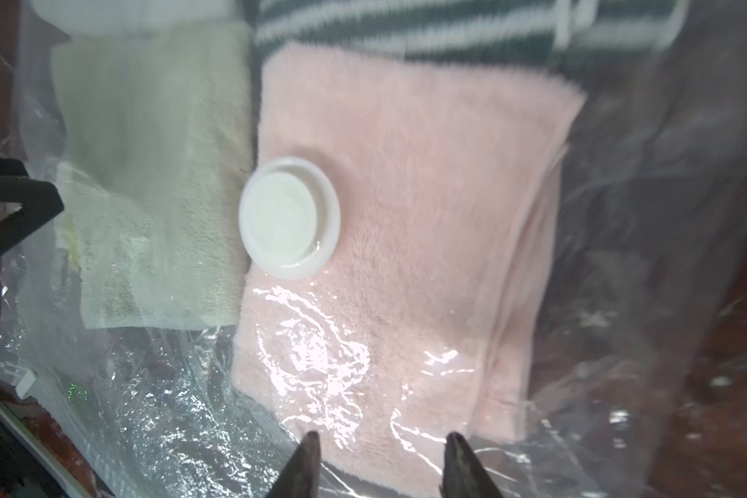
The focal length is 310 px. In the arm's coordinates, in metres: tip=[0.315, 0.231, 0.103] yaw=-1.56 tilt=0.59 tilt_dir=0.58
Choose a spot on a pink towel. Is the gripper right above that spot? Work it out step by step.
Pink towel: pixel (383, 351)
Where the gripper would land: (424, 385)
Offset right in the picture ≈ -0.018 m
Offset up in the picture ≈ 0.015 m
Picture right, in the arm's axes = (cos(yaw), sin(yaw)) = (cos(-1.56), sin(-1.56)) = (0.011, -1.000)
Picture up, in the arm's axes = (-sin(yaw), cos(yaw)) = (1.000, 0.011)
Move = offset right × picture right + offset up × picture up = -0.018 × (0.011, -1.000) + 0.015 × (1.000, 0.011) = (0.015, 0.018) m
Target = tip + move = (0.315, 0.231) + (0.015, 0.018) = (0.330, 0.249) m
Distance to move = √(0.015² + 0.018²) = 0.023 m
Lined up (within 0.02 m)? 0.023 ≥ 0.02, so no
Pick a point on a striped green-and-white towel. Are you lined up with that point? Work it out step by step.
Striped green-and-white towel: pixel (429, 35)
Where the gripper would land: (424, 385)
Offset right in the picture ≈ 0.002 m
Offset up in the picture ≈ 0.159 m
Picture right, in the arm's axes = (cos(yaw), sin(yaw)) = (cos(-1.56), sin(-1.56)) = (0.011, -1.000)
Picture up, in the arm's axes = (-sin(yaw), cos(yaw)) = (1.000, 0.011)
Move = offset right × picture right + offset up × picture up = 0.002 × (0.011, -1.000) + 0.159 × (1.000, 0.011) = (0.159, 0.000) m
Target = tip + move = (0.315, 0.231) + (0.159, 0.000) = (0.474, 0.231) m
Distance to move = √(0.159² + 0.000²) = 0.159 m
Lined up (within 0.02 m)? 0.159 ≥ 0.02, so no
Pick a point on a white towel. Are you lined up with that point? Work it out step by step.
White towel: pixel (154, 97)
Where the gripper would land: (424, 385)
Offset right in the picture ≈ -0.161 m
Offset up in the picture ≈ 0.148 m
Picture right, in the arm's axes = (cos(yaw), sin(yaw)) = (cos(-1.56), sin(-1.56)) = (0.011, -1.000)
Picture up, in the arm's axes = (-sin(yaw), cos(yaw)) = (1.000, 0.011)
Move = offset right × picture right + offset up × picture up = -0.161 × (0.011, -1.000) + 0.148 × (1.000, 0.011) = (0.146, 0.163) m
Target = tip + move = (0.315, 0.231) + (0.146, 0.163) = (0.461, 0.394) m
Distance to move = √(0.146² + 0.163²) = 0.219 m
Lined up (within 0.02 m)? 0.219 ≥ 0.02, so no
